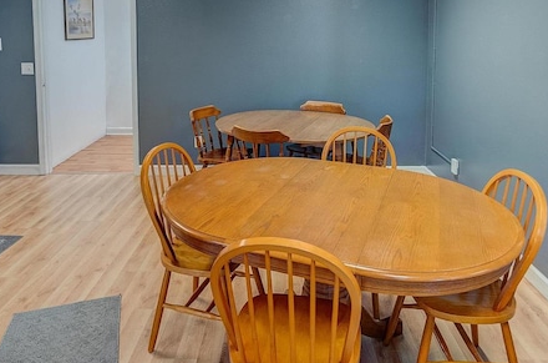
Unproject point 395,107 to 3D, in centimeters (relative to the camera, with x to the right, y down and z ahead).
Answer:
(116, -70, 577)

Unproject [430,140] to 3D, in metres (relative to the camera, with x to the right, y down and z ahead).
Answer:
(1.48, -0.39, 5.71)

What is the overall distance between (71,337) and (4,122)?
3.69 meters

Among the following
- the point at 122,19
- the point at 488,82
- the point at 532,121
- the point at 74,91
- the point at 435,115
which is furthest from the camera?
the point at 122,19

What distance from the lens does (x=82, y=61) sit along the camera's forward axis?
6971 millimetres

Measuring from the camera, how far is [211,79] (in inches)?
224

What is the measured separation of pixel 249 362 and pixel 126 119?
22.6ft

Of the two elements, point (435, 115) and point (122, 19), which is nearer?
point (435, 115)

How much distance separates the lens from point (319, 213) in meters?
2.06

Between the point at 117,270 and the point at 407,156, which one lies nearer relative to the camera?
the point at 117,270

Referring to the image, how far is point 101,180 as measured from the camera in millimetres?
5663

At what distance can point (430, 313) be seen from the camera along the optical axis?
2.05 m

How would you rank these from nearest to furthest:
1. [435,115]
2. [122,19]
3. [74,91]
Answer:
[435,115], [74,91], [122,19]

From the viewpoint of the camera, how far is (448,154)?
16.8 feet

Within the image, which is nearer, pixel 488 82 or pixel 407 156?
pixel 488 82

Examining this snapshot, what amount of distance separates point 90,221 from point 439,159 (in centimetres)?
307

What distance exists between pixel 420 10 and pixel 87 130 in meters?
4.14

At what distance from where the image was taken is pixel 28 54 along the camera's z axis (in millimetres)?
5591

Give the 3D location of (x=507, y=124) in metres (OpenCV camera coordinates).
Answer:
(1.47, -0.36, 3.81)

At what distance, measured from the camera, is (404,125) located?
5.80 m

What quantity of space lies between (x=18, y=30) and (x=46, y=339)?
12.6 feet

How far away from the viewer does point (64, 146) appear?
21.1 feet

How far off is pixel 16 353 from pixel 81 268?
0.97m
